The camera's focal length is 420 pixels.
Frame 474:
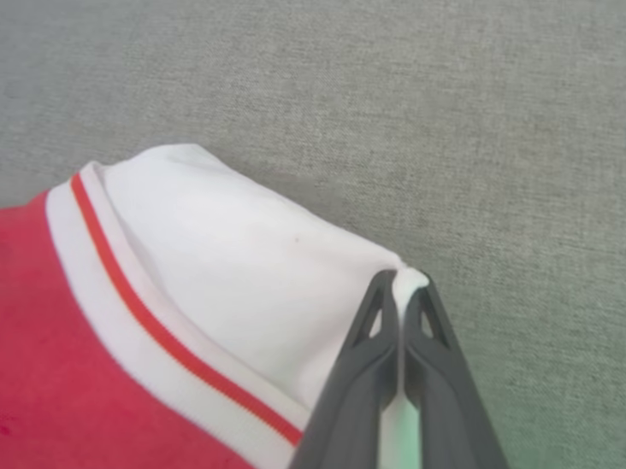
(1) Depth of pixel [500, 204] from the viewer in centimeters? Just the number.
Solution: 13.5
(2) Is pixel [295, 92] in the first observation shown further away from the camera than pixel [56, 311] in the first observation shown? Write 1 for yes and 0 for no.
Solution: 1
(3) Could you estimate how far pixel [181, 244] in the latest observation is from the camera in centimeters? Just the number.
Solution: 14.2
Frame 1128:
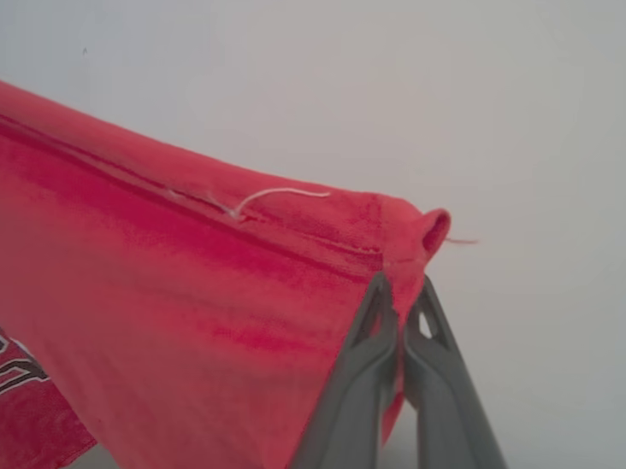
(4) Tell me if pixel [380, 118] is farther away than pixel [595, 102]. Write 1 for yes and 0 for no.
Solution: 1
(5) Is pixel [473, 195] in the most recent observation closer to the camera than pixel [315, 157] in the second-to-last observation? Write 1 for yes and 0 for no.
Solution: 0
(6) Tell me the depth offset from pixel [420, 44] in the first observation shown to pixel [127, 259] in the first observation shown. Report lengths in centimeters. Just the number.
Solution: -2.2
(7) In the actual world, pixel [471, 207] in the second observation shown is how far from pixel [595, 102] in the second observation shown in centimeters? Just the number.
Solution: 13.7
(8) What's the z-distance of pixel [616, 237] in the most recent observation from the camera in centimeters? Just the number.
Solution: 33.6
